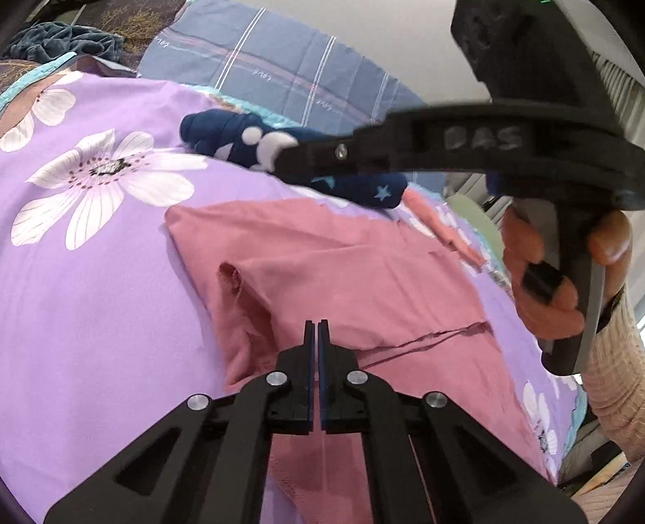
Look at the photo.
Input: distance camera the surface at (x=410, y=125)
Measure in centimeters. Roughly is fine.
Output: 6 centimeters
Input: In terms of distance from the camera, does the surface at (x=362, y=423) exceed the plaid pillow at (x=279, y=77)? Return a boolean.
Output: False
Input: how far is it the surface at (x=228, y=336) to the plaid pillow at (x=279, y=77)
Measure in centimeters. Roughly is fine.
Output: 86 centimeters
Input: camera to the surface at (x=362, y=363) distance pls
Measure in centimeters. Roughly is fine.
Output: 17 centimeters
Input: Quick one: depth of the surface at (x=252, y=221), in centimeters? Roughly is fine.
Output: 21 centimeters
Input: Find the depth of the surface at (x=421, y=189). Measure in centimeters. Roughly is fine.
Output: 112 centimeters
